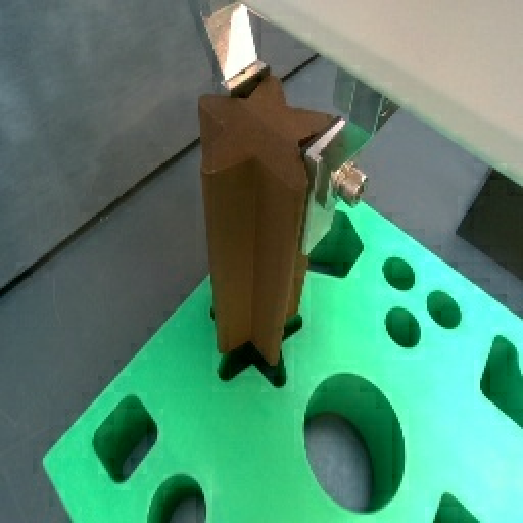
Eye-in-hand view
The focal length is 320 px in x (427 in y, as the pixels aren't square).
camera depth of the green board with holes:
213 mm.
